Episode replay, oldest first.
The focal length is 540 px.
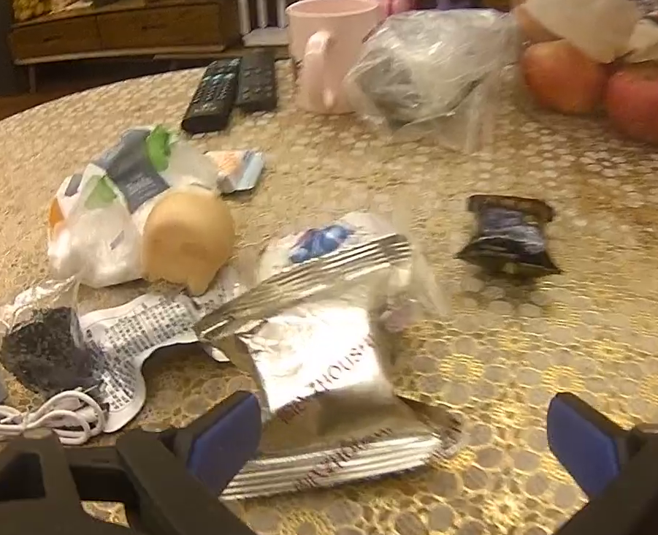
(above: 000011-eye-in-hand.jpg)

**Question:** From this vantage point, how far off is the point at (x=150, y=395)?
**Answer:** 0.245 m

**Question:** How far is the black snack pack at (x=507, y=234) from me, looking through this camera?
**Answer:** 0.276 m

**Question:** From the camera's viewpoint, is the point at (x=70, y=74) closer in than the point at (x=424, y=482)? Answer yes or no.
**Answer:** No

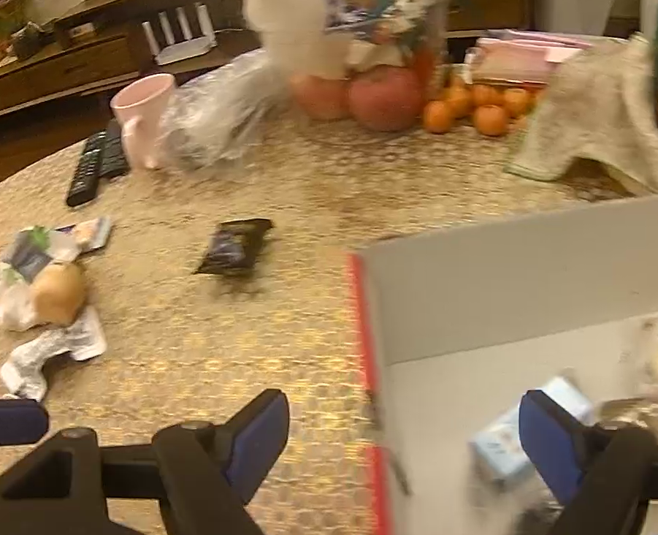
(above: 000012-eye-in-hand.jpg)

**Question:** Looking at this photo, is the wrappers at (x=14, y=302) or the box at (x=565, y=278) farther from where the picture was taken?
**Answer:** The wrappers

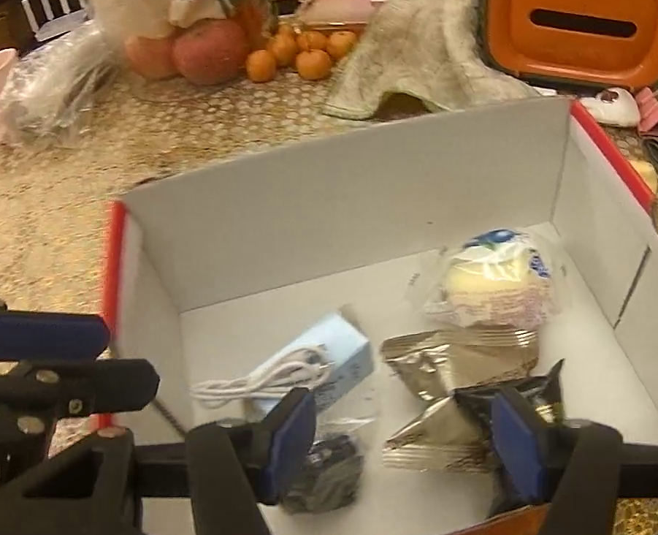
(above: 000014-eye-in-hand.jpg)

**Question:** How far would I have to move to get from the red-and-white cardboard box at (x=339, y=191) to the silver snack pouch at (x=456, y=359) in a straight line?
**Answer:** 0.121 m

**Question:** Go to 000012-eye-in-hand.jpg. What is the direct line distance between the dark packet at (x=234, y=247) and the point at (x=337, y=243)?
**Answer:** 0.090 m

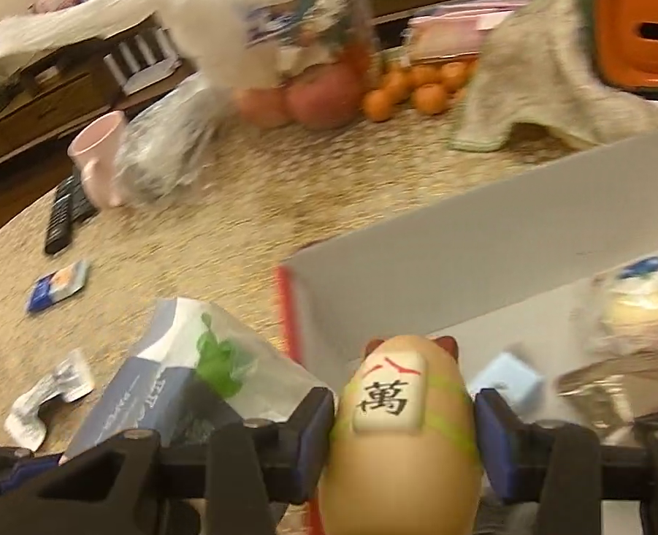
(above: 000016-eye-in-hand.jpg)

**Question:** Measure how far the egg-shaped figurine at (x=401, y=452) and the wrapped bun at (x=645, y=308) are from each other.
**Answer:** 0.231 m

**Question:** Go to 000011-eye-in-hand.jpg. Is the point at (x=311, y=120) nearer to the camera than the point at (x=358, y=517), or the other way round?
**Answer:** The point at (x=358, y=517)

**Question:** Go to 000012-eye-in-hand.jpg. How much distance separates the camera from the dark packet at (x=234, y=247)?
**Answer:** 0.461 m

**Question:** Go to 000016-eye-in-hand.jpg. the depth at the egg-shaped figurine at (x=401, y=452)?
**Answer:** 0.114 m

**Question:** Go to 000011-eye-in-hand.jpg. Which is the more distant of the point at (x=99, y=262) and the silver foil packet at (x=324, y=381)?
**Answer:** The point at (x=99, y=262)

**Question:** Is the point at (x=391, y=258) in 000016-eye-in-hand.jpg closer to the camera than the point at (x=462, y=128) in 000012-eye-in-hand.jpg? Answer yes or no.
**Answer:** Yes

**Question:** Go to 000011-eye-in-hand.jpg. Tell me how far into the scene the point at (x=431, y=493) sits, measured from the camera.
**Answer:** 0.196 m

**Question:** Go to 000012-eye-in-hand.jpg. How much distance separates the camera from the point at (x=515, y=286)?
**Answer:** 0.323 m

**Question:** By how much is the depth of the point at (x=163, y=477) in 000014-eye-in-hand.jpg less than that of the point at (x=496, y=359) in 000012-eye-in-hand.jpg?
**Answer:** 0.267 m

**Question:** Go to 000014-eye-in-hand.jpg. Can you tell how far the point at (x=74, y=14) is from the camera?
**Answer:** 1.714 m

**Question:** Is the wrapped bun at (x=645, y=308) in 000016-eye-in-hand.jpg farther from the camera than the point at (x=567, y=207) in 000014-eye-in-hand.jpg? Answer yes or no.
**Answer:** No

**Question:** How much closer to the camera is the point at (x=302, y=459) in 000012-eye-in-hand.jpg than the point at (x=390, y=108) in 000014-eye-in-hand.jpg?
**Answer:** 0.155 m

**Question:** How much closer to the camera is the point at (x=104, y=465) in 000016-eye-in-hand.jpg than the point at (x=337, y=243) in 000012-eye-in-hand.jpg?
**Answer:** 0.393 m

